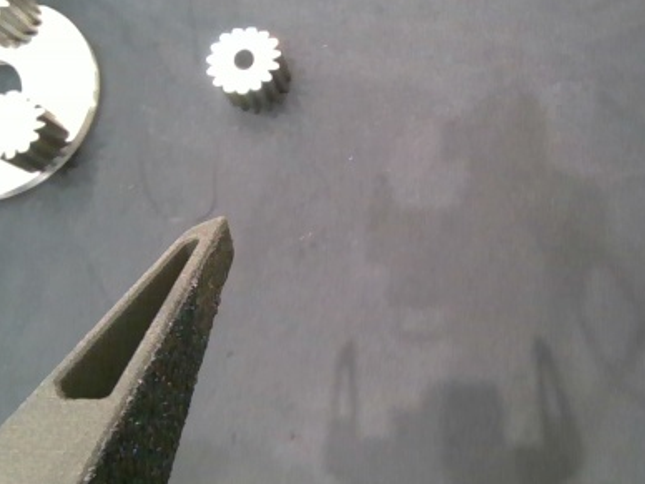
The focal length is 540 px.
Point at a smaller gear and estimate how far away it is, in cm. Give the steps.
Position in the image: (246, 72)
Edges: (220, 37), (280, 97)
Apparent size = √((280 − 220)² + (97 − 37)²) = 85 px
Real size ≈ 4.7 cm
Distance = focal length × real size / apparent size = 540 × 4.7 / 85 = 29.9 cm
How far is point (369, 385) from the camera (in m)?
0.295
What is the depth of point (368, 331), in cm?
30.1
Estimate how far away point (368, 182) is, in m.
0.318
